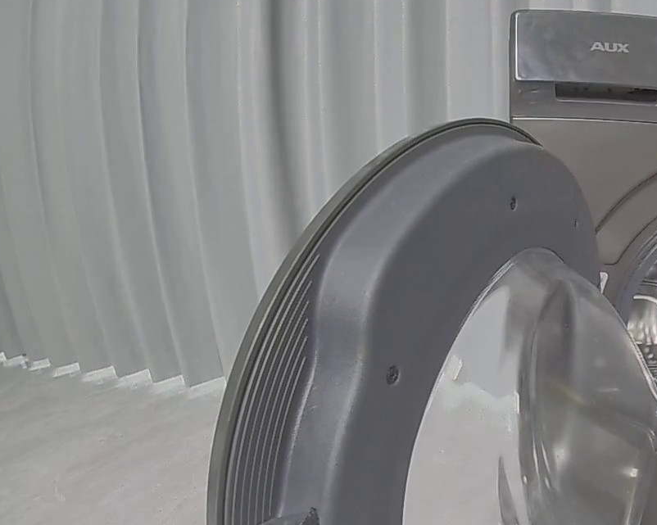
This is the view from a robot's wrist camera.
Pixel (x=391, y=64) from the door at (x=429, y=410), distance?
(A) 370 cm
(B) 235 cm
(C) 95 cm
(D) 149 cm

C

Let me know how far beyond the door at (x=429, y=410) pixel (x=200, y=377) sits along the viewing direction.
(A) 125 cm
(B) 230 cm
(C) 37 cm
(D) 68 cm

A

Camera-to-pixel (x=391, y=64) range?
(A) 97 cm
(B) 184 cm
(C) 348 cm

A

Tell me the distance from the viewpoint to pixel (x=562, y=22).
(A) 10 cm
(B) 5 cm
(C) 19 cm
(D) 39 cm

D

